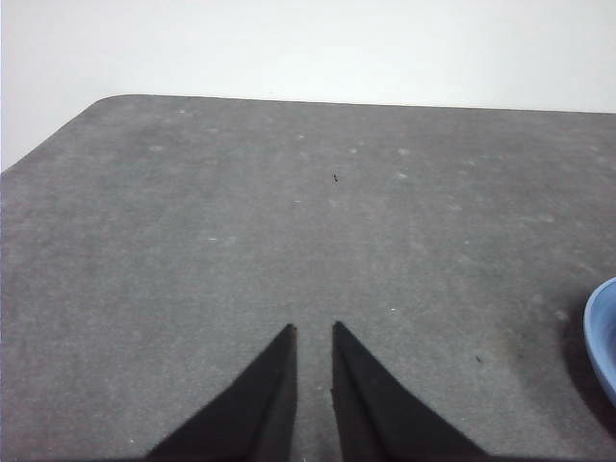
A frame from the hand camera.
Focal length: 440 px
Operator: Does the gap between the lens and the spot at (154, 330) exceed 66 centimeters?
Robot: No
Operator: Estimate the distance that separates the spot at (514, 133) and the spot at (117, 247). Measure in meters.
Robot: ~0.546 meters
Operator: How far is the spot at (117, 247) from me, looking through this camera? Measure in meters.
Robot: ~0.355 meters
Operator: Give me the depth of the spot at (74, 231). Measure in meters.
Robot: ~0.372 meters
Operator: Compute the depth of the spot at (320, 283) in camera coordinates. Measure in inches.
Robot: ~12.9 inches
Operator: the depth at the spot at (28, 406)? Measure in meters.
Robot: ~0.232 meters
